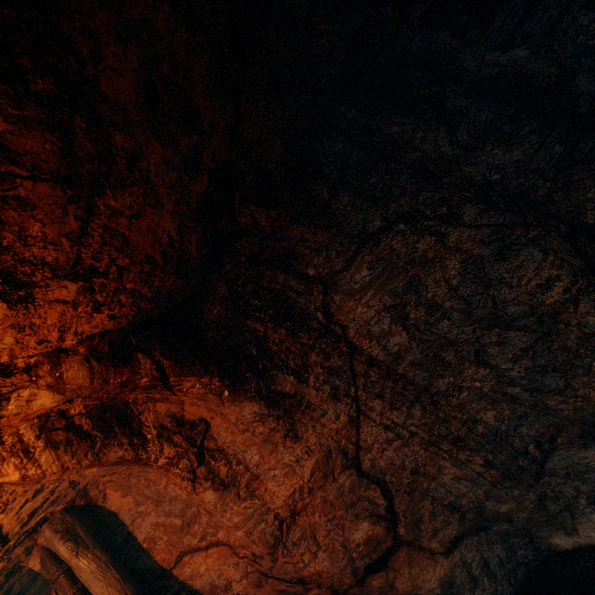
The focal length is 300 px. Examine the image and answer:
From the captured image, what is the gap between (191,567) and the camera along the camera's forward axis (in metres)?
3.71

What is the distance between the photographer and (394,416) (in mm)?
3307

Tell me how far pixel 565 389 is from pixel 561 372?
0.50 feet

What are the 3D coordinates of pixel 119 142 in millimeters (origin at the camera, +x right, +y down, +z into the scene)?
(-1139, -990, 1903)

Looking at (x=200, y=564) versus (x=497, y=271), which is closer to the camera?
(x=497, y=271)

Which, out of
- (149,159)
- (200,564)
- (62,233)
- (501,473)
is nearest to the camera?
(62,233)

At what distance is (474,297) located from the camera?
2.94 m

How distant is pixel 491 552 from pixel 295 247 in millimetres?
3910

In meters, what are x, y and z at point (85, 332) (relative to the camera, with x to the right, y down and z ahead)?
(-1.67, 0.28, 2.35)

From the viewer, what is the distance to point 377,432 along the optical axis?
3.32 meters

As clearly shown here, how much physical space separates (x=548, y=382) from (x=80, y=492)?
5439 millimetres

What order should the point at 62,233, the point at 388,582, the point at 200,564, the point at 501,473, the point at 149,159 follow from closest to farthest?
1. the point at 62,233
2. the point at 149,159
3. the point at 501,473
4. the point at 388,582
5. the point at 200,564

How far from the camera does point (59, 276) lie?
2.01m

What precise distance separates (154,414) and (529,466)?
3940mm

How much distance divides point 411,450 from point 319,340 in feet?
5.10

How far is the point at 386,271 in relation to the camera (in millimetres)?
3182

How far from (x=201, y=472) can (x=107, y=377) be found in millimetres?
1586

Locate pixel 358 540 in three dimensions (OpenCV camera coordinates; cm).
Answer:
(66, 264, 323)

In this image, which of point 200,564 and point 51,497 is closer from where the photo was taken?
point 51,497

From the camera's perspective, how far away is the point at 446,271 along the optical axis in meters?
3.04

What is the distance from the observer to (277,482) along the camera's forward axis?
131 inches

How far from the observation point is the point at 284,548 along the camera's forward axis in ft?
10.6
